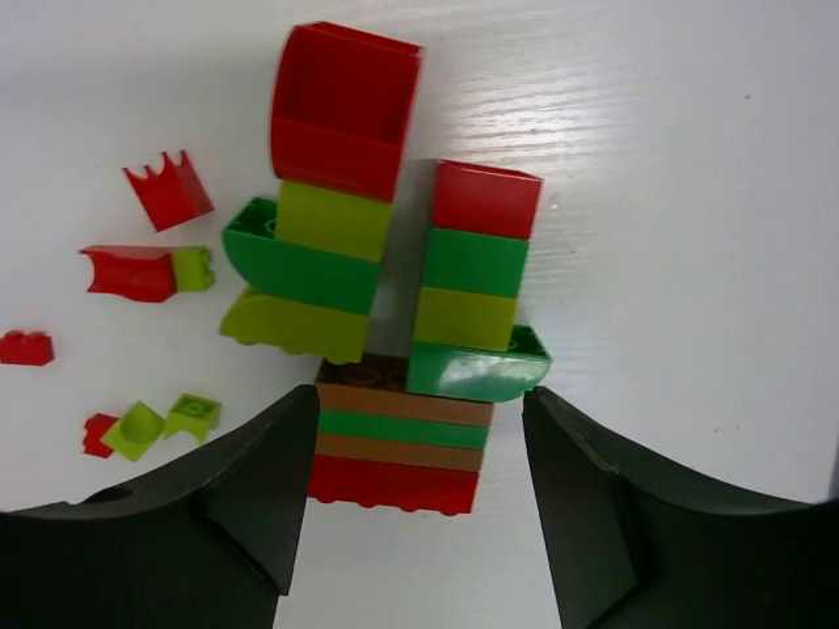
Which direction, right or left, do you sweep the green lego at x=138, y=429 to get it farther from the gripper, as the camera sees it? left
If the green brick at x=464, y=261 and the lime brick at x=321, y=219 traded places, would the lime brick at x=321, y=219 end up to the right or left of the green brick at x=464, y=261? right
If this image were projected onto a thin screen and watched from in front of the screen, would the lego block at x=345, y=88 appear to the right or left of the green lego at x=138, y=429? right
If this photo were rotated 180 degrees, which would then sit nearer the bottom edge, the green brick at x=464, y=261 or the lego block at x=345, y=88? the lego block
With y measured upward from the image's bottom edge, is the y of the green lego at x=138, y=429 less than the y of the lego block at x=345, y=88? yes
